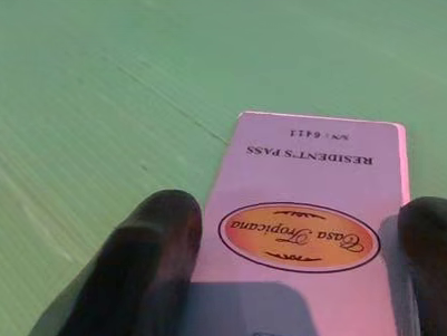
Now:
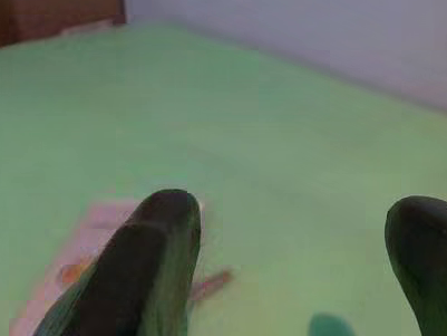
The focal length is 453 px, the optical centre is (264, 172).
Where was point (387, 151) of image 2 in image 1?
out of view
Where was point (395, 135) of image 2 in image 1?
out of view
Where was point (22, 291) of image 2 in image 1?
hidden
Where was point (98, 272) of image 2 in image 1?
on the gripper
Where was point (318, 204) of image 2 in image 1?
out of view
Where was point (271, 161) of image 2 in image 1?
out of view
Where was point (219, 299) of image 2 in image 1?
out of view
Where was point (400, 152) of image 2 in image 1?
out of view
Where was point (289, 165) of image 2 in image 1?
out of view
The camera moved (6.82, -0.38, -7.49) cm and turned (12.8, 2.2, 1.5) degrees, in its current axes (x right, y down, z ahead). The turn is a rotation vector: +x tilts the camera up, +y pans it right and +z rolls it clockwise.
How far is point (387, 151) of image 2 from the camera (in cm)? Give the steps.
Same point in image 1: out of view, so can't triangulate
Estimated depth ~ 30.6 cm
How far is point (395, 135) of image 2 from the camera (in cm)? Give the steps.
Same point in image 1: out of view, so can't triangulate
Estimated depth ~ 32.7 cm
